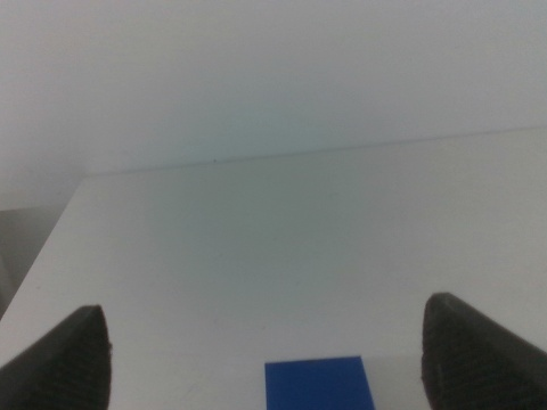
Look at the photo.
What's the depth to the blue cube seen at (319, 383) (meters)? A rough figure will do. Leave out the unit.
0.26
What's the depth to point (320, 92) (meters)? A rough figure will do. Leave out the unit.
0.59
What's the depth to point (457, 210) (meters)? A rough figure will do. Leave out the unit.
0.49
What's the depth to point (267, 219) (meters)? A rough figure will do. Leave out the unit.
0.51
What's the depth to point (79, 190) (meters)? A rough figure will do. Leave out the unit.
0.61
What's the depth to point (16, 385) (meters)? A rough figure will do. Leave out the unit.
0.08
